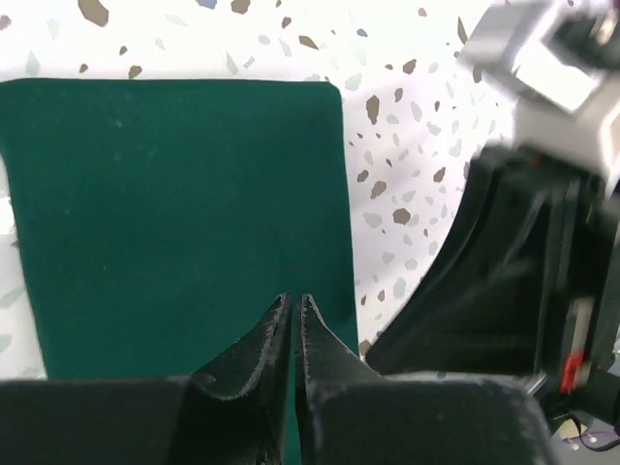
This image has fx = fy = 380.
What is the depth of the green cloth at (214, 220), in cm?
26.4
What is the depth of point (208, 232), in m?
0.269
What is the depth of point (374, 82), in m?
0.330
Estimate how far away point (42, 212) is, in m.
0.222
